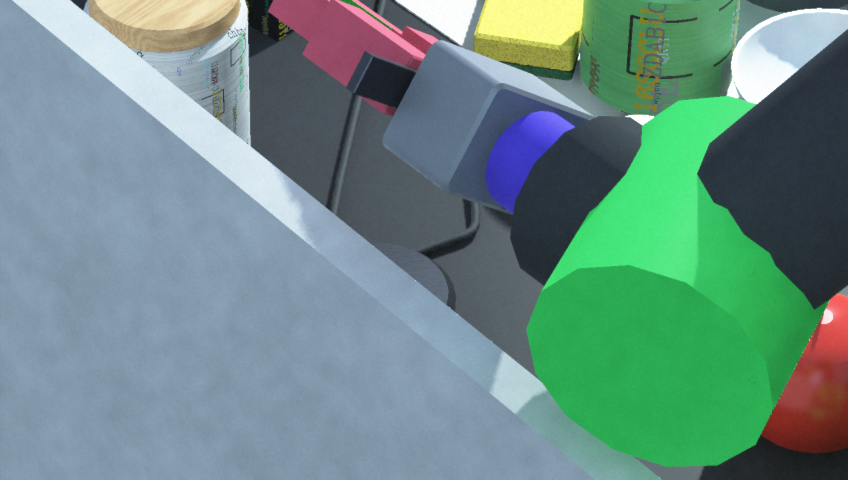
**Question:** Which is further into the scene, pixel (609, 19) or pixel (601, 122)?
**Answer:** Probably pixel (609, 19).

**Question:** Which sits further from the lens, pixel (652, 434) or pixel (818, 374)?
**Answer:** I'd go with pixel (818, 374).

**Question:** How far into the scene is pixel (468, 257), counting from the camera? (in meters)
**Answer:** Looks like 1.87 m.

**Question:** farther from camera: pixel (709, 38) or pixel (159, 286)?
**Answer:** My answer is pixel (709, 38).

